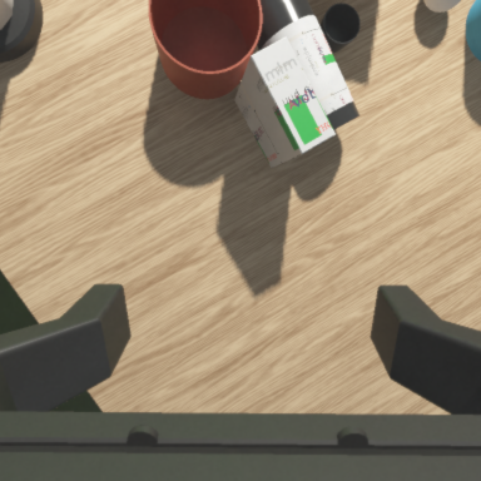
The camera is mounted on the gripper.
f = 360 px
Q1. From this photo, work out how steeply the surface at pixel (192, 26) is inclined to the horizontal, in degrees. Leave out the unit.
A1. 0

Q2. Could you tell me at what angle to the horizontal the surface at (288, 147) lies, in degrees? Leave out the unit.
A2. 90

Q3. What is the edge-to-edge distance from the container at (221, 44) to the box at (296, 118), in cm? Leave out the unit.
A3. 0.8

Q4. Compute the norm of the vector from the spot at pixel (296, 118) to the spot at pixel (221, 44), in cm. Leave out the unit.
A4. 15.0

